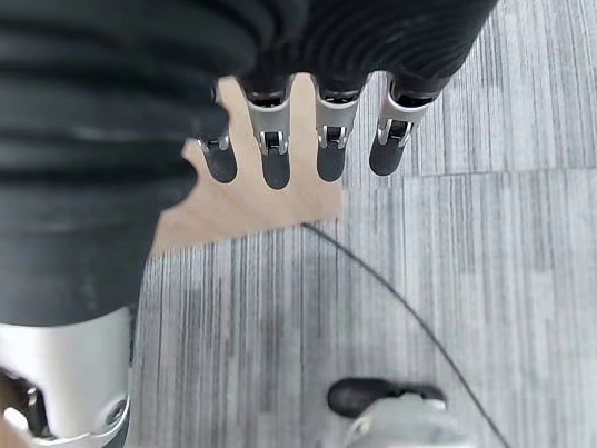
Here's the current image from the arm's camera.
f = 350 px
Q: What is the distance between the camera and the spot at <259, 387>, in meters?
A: 0.583 m.
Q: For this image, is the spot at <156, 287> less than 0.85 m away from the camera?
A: Yep.
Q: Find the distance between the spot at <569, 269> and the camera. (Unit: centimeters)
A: 60.3 cm.
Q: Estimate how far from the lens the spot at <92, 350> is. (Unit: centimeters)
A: 6.8 cm.
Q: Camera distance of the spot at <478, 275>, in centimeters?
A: 60.8 cm.
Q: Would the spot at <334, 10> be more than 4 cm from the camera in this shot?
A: Yep.
